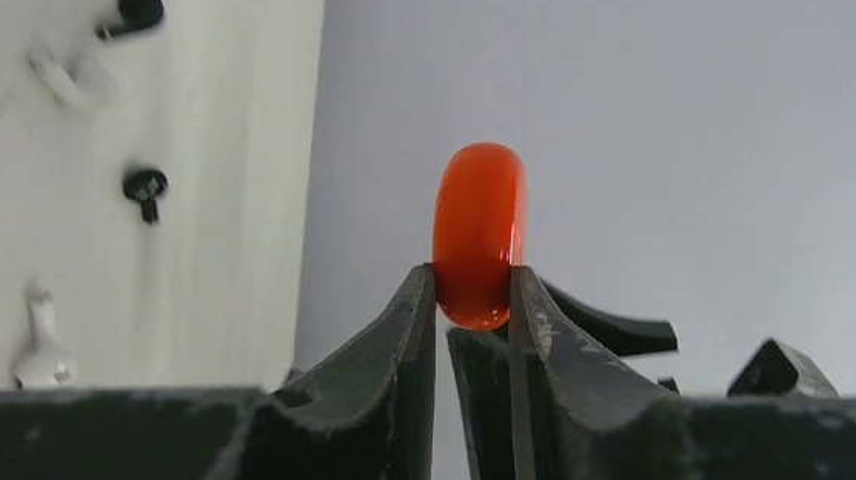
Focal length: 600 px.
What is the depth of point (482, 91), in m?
0.738
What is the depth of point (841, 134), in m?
0.795
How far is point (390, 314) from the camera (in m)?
0.109
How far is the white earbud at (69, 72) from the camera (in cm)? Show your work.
Real size: about 2.5 cm
Opposite edges: (40, 43), (100, 103)
Apparent size = sqrt((100 - 40)^2 + (103 - 43)^2) = 85 px
Depth = focal length * real size / apparent size = 600 * 2.5 / 85 = 17.6 cm
